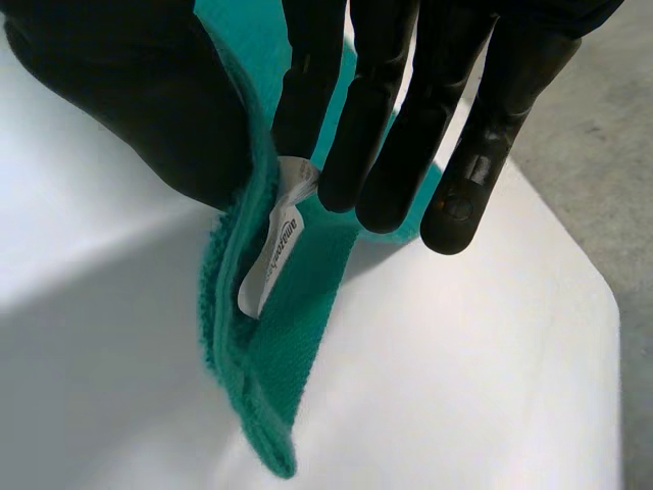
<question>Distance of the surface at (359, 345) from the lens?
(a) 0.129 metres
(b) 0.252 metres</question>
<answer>b</answer>
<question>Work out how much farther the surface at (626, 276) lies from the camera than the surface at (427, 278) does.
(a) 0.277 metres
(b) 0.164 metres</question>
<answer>a</answer>
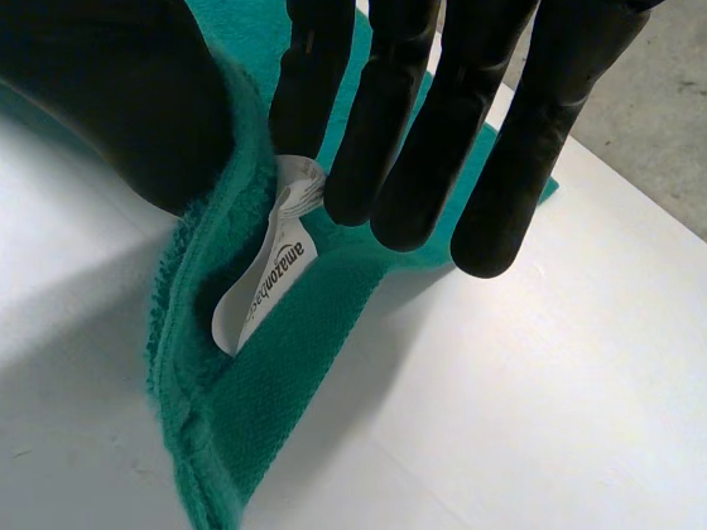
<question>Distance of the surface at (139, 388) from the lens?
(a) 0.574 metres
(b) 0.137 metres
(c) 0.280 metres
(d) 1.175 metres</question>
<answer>b</answer>
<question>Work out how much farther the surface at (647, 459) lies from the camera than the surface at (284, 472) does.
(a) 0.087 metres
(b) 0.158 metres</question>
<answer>a</answer>
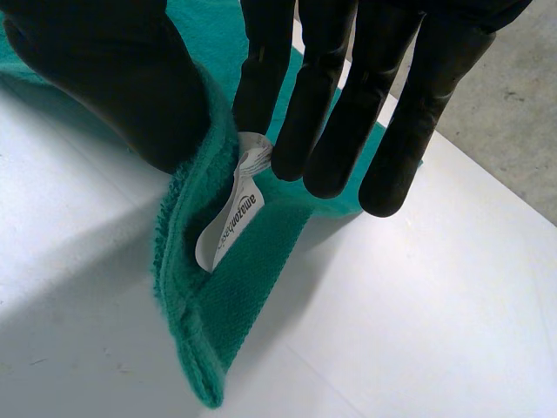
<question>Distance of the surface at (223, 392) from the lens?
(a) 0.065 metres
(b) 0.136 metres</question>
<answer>b</answer>
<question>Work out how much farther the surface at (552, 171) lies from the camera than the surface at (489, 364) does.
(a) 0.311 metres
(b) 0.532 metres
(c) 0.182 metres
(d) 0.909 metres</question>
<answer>a</answer>
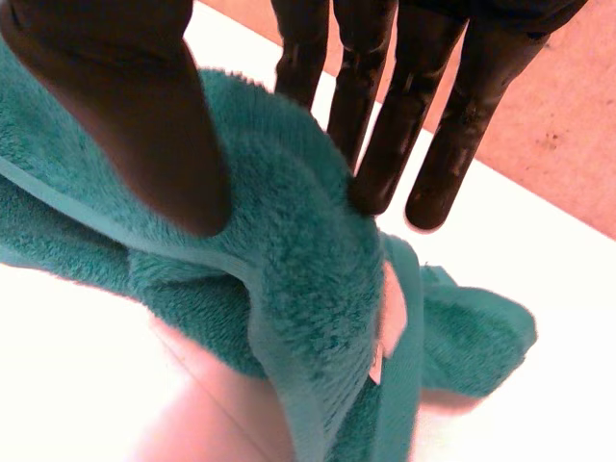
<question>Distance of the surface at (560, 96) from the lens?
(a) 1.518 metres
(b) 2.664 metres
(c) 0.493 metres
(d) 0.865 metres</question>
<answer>c</answer>
